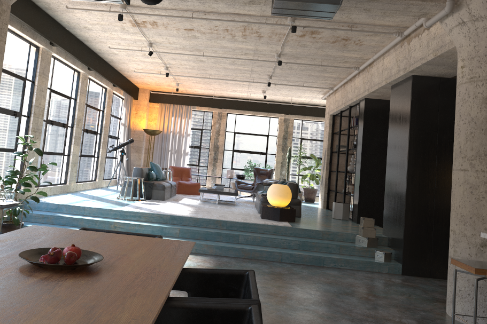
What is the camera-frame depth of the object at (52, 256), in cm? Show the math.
Opposite edges: (40, 257), (61, 257)
Real span across the line of sight ≈ 10.9 cm
Apparent span = 61 - 40 = 21 px
Focal length ≈ 470 px
Depth = focal length · real span / apparent span = 470 · 10.9 / 21 = 244.0 cm
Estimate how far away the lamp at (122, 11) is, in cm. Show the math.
Opposite edges: (123, 3), (121, 21)
Real span across the line of sight ≈ 26.9 cm
Apparent span = √((123 - 121)² + (21 - 3)²) = 18 px
Depth = focal length · real span / apparent span = 470 · 26.9 / 18 = 702.4 cm
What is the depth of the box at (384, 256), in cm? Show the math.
Opposite edges: (374, 256), (391, 257)
Real span across the line of sight ≈ 25.2 cm
Apparent span = √((391 - 374)² + (257 - 256)²) = 17 px
Depth = focal length · real span / apparent span = 470 · 25.2 / 17 = 696.7 cm
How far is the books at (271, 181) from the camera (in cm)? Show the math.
Opposite edges: (262, 181), (280, 181)
Real span across the line of sight ≈ 43.2 cm
Apparent span = 280 - 262 = 18 px
Depth = focal length · real span / apparent span = 470 · 43.2 / 18 = 1128.0 cm
